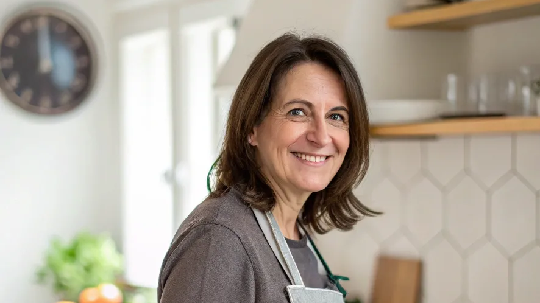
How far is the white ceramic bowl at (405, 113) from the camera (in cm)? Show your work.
Endpoints: (369, 112), (443, 107)
Actual size: about 16.9 cm
Apparent size = sqrt((443 - 369)^2 + (112 - 107)^2) = 74 px
Focal length: about 900 px
Distance = focal length * actual size / apparent size = 900 * 16.9 / 74 = 205.5 cm
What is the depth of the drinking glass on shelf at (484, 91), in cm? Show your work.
Endpoints: (486, 73), (486, 114)
Actual size: about 9.1 cm
Apparent size = 114 - 73 = 41 px
Distance = focal length * actual size / apparent size = 900 * 9.1 / 41 = 199.8 cm
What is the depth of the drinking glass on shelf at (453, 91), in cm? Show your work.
Endpoints: (452, 72), (453, 113)
Actual size: about 9.4 cm
Apparent size = sqrt((453 - 452)^2 + (113 - 72)^2) = 41 px
Distance = focal length * actual size / apparent size = 900 * 9.4 / 41 = 206.3 cm
